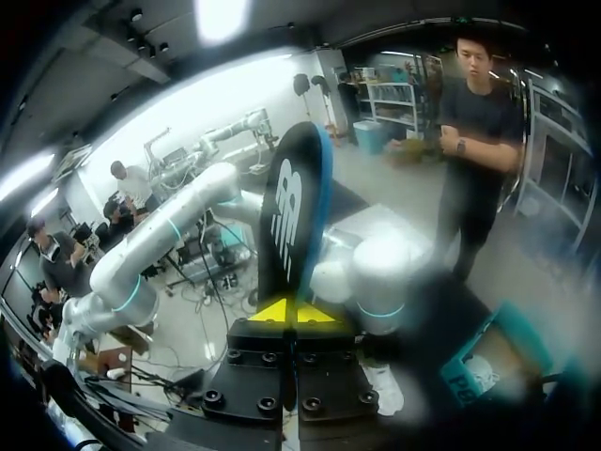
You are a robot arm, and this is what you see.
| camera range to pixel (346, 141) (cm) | 463 |
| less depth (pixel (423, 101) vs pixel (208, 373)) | pixel (208, 373) |
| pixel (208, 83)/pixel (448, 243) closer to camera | pixel (448, 243) |
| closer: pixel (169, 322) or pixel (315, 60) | pixel (169, 322) |
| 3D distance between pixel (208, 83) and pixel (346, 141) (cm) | 364 |
